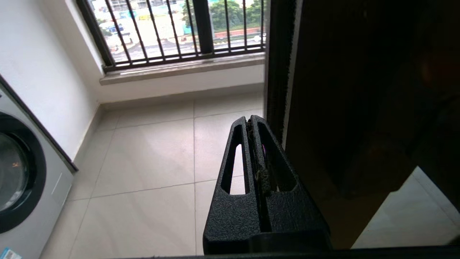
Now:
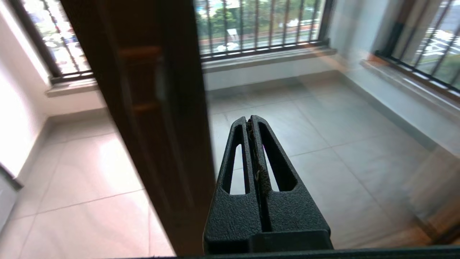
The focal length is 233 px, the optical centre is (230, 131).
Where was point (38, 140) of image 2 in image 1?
[91, 127]
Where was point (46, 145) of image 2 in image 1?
[97, 131]
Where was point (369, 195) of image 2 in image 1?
[445, 215]
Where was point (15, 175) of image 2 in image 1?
[72, 159]
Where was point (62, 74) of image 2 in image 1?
[114, 62]
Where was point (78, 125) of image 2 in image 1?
[126, 113]
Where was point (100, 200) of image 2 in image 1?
[146, 190]
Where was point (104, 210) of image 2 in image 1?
[151, 201]
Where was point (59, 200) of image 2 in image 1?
[109, 187]
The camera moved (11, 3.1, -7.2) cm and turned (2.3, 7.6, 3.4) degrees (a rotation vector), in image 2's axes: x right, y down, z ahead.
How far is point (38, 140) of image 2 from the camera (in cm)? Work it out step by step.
Match in image 1: (91, 127)
Lens distortion: small
Corrected for the turn = (91, 127) rotated by (-2.3, -7.6, -3.4) degrees = (45, 146)
Disparity in x = 45 - 38 = 7 px, too small to triangulate
Depth ~ 156.0 cm
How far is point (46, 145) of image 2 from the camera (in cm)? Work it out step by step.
Match in image 1: (97, 131)
Lens distortion: small
Corrected for the turn = (97, 131) rotated by (-2.3, -7.6, -3.4) degrees = (53, 150)
Disparity in x = 53 - 46 = 7 px, too small to triangulate
Depth ~ 157.2 cm
